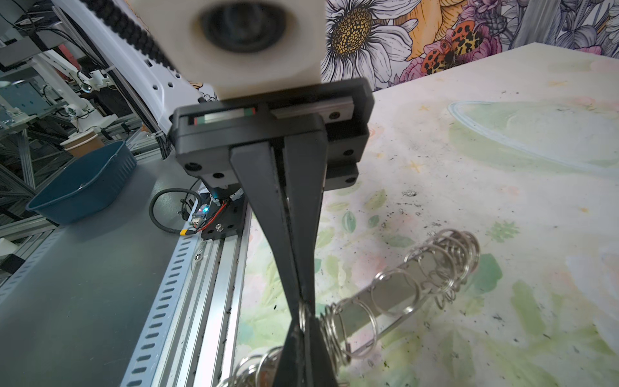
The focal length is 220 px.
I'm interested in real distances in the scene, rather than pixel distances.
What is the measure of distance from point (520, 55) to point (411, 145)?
40.1cm

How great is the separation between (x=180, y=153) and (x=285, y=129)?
0.160ft

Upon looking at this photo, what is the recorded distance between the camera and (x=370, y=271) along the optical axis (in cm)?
24.7

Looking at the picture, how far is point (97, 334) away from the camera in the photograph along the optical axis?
0.285 meters

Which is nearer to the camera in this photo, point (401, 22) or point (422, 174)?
point (422, 174)

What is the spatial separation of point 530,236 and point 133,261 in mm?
546

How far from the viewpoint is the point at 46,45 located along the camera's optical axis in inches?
18.77

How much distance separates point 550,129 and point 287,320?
1.488ft

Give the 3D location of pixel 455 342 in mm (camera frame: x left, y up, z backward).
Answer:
(-131, -111, -186)

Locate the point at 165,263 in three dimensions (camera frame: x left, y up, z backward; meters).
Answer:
(0.217, -0.087, -0.342)

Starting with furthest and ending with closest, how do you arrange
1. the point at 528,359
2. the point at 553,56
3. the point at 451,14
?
the point at 451,14, the point at 553,56, the point at 528,359

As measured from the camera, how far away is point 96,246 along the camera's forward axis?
419 mm

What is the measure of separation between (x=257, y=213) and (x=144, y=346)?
27.8 cm

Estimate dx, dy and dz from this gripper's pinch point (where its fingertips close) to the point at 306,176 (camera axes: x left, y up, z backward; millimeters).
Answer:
(-2, 62, -5)

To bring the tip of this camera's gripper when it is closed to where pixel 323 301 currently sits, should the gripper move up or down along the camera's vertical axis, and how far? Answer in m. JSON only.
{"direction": "down", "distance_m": 0.049}

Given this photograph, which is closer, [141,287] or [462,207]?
[462,207]

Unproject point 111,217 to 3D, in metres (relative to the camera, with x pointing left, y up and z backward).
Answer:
(0.425, -0.026, -0.479)

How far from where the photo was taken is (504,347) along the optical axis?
17.6 centimetres

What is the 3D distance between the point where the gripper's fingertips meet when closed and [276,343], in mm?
155

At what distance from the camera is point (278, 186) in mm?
98

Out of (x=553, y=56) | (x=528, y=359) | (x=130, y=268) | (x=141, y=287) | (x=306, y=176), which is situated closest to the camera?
(x=306, y=176)

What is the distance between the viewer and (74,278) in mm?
373

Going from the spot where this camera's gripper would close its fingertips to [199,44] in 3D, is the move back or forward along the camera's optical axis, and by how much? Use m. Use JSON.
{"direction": "back", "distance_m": 0.039}

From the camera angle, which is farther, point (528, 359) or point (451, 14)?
point (451, 14)

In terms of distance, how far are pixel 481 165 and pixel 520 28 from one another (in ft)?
1.757

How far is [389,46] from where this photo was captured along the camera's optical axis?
0.555 m

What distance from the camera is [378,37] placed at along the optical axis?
54.1 cm
